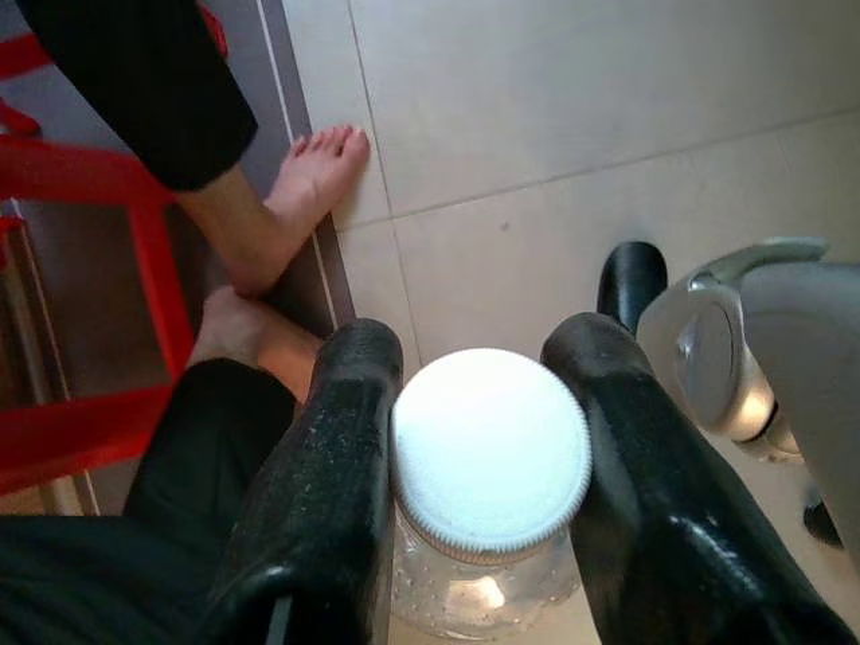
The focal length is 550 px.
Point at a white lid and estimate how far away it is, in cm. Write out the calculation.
Pixel: (491, 433)
Edges: (491, 350), (491, 559)
Span in the image = 559 − 350 = 209 px
Actual span ≈ 2.9 cm
Depth = focal length × actual span / span in the image = 550 × 2.9 / 209 = 7.6 cm
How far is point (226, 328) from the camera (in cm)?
59.5
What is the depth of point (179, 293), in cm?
63.2
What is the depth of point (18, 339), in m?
0.812
